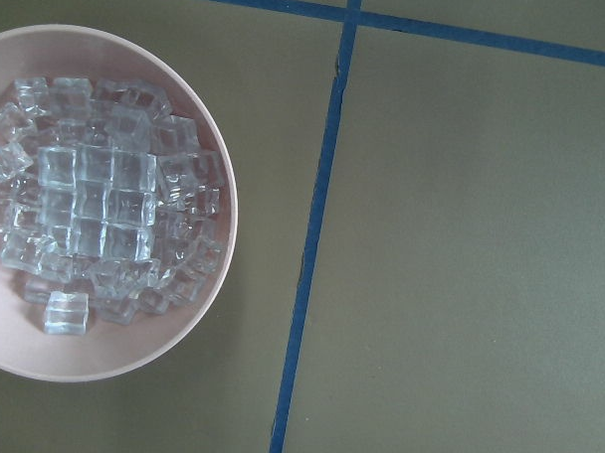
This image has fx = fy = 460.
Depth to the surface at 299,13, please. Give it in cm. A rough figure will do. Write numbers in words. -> thirty-four centimetres
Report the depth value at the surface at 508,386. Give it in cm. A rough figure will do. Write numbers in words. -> thirty-six centimetres
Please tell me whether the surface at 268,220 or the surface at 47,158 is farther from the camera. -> the surface at 268,220
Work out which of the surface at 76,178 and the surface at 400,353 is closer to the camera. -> the surface at 76,178
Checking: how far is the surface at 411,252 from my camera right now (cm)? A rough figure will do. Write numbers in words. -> thirty-five centimetres
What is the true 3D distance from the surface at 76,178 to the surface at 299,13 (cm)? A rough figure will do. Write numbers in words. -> nineteen centimetres
